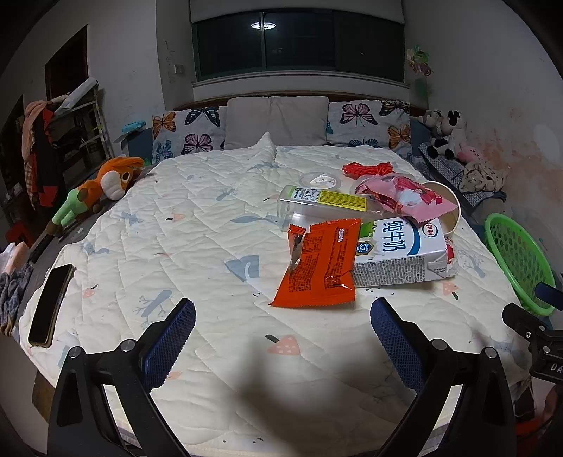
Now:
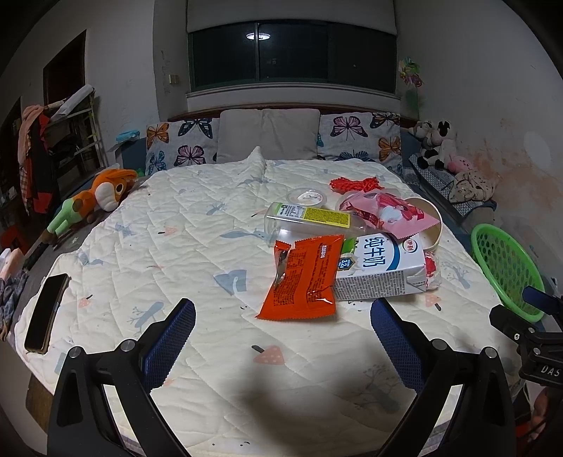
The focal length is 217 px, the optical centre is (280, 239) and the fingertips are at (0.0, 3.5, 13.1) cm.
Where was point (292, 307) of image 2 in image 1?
[308, 293]
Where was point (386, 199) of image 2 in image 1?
[404, 182]
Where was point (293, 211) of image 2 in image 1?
[308, 194]
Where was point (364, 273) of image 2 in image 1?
[384, 257]
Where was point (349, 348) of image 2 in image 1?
[367, 337]
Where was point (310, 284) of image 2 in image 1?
[328, 269]
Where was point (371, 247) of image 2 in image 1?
[390, 231]
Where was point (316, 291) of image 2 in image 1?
[335, 276]
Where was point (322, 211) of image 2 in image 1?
[338, 194]
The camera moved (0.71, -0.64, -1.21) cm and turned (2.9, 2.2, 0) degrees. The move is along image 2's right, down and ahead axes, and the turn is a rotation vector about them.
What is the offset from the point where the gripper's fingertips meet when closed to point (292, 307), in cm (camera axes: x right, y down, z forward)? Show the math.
Match in image 1: (308, 293)
Lens distortion: small
With the camera's turn undone = (308, 293) rotated by (-2.9, -2.2, 0) degrees = (300, 305)
Disparity in x = 300 − 292 = 8 px, too small to triangulate
Estimated depth ≈ 20.5 cm
Right of the camera ≈ 1.1 cm
Down from the camera ≈ 6.6 cm
Offset = (right, down, depth) − fingertips = (1.1, 6.6, 20.5) − (0.0, 3.5, 13.1) = (1.1, 3.1, 7.4) cm
If I closed now, would that point be between the fingertips? no
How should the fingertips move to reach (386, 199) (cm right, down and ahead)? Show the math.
Match in image 1: (404, 182)
Lens distortion: too large to triangulate
Estimated depth ≈ 23.0 cm
Right of the camera ≈ 12.5 cm
Down from the camera ≈ -4.7 cm
Offset = (right, down, depth) − fingertips = (12.5, -4.7, 23.0) − (0.0, 3.5, 13.1) = (12.5, -8.2, 9.9) cm
If I closed now, would that point be between the fingertips? no
